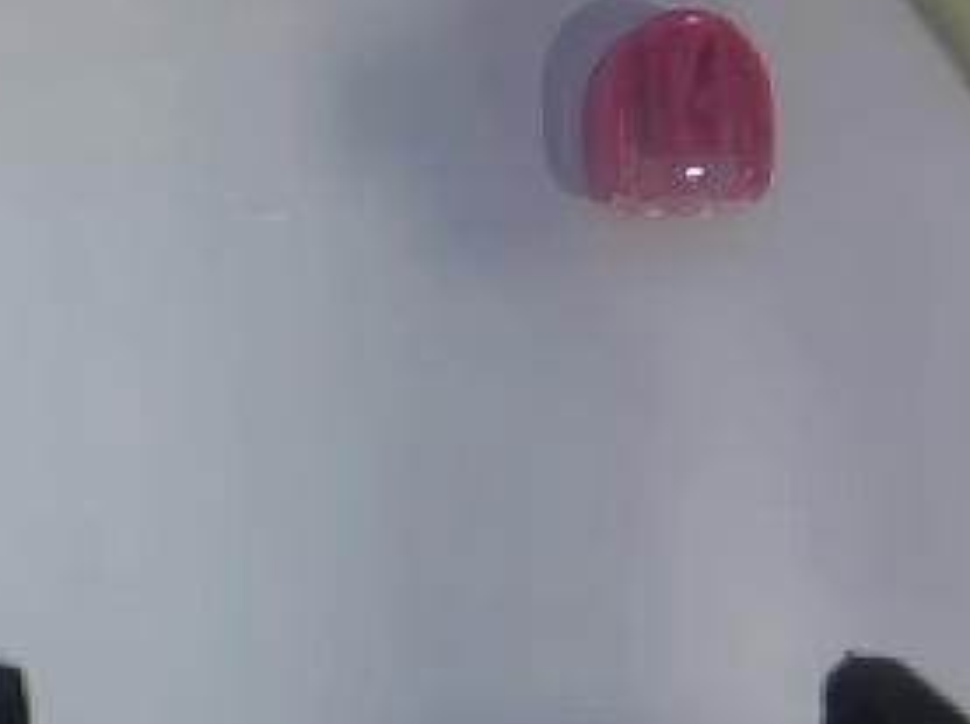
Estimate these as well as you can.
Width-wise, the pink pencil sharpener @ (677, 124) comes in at 3.8 centimeters.
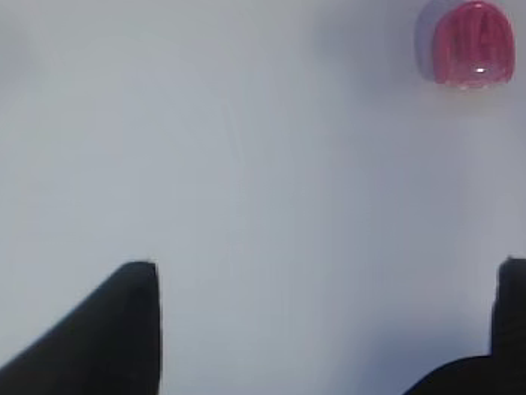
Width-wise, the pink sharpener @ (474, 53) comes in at 3.8 centimeters.
